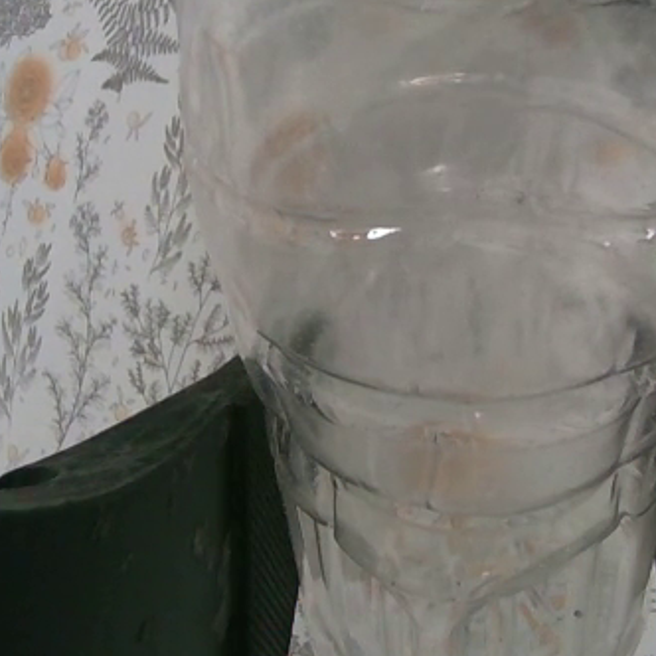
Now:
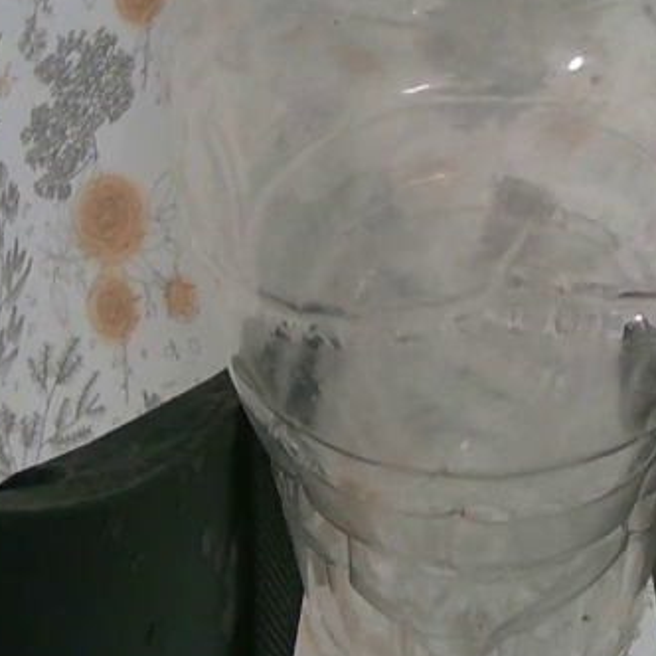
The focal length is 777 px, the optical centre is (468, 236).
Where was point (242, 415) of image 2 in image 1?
on the gripper
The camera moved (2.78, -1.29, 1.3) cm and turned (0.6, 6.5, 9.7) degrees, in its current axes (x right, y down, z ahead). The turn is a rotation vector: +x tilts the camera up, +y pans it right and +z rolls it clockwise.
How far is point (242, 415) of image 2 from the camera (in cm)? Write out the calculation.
Same point in image 1: it moves with the camera, so can't triangulate
Depth ≈ 10.2 cm
